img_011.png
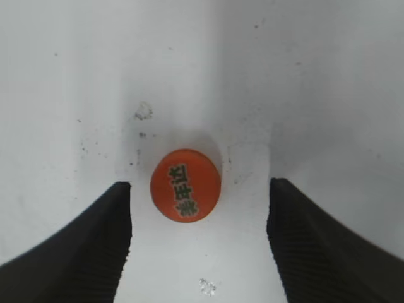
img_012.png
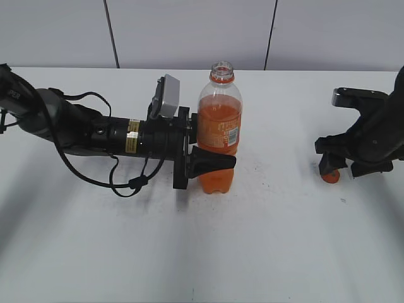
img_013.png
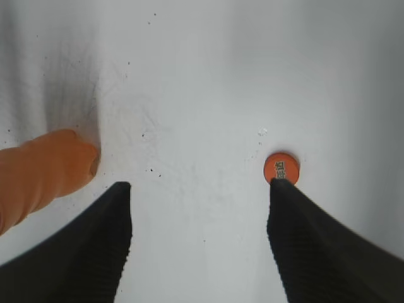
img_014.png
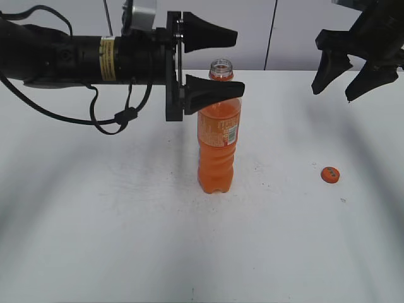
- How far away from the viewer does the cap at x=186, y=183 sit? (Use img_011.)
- 123 millimetres
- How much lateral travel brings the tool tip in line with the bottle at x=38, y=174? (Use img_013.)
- 123 millimetres left
